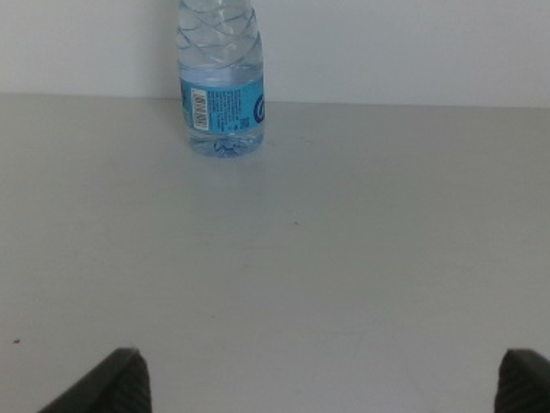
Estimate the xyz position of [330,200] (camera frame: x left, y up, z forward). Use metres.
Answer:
(-0.041, 0.004, 0.482)

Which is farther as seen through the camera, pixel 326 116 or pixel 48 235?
pixel 326 116

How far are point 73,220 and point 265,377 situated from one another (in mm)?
206

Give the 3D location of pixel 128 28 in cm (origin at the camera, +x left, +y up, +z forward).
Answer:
(13.7, 16.6, 61.8)

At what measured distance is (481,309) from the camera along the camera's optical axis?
369 millimetres

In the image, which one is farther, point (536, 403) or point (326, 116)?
point (326, 116)

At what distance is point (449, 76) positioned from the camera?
62.0 centimetres

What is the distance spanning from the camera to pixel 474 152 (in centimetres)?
55.5

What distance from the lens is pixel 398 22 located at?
23.48 inches

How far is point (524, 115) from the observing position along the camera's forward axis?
2.055 feet

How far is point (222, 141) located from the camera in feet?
1.723

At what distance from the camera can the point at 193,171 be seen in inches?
20.78

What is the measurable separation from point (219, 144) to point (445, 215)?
18.6 cm

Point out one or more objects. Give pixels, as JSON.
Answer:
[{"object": "blue-capped water bottle", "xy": [220, 57]}]

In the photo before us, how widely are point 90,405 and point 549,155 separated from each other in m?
0.526

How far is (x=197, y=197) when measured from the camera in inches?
19.21

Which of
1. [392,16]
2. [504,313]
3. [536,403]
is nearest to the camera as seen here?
[536,403]

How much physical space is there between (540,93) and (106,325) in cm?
46.4
